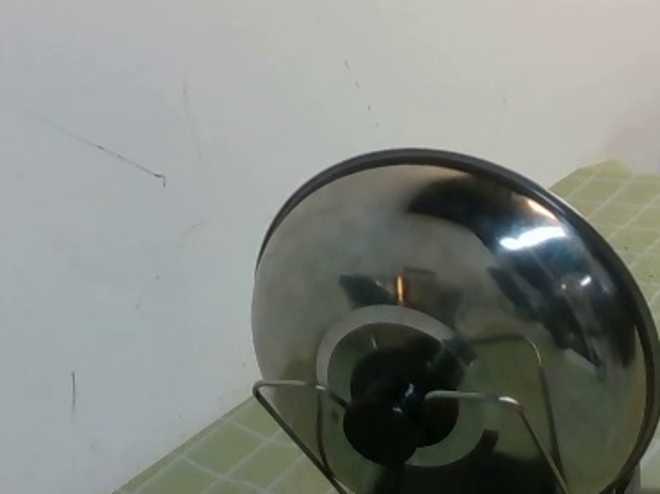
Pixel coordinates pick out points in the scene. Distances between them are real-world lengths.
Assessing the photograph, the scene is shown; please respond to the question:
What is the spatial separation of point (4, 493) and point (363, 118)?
393mm

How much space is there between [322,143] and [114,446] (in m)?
0.275

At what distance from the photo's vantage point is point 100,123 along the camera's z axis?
0.648 m

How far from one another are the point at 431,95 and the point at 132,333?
35.0cm

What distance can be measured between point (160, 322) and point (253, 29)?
0.683 feet

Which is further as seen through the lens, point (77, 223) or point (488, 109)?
point (488, 109)

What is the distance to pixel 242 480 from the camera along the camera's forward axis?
73.6cm

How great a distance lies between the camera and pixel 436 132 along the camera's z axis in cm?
93.0

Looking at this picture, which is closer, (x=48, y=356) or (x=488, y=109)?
(x=48, y=356)

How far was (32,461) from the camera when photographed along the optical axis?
66.2 centimetres

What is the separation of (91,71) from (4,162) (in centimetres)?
7.8

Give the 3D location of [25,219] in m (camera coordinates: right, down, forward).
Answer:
(-0.177, -0.016, 0.620)

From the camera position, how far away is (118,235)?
2.225 feet

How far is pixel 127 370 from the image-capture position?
707mm

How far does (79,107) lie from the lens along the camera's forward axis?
633 millimetres

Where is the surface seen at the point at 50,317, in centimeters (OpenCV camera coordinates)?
(-17.1, 4.3, 64.9)

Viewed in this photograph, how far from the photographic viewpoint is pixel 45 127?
617 millimetres

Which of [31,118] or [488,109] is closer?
[31,118]

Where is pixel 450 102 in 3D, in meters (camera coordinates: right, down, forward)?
(0.103, -0.124, 0.937)

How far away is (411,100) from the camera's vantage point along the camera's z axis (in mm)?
893

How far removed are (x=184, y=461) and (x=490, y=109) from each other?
43.4 cm
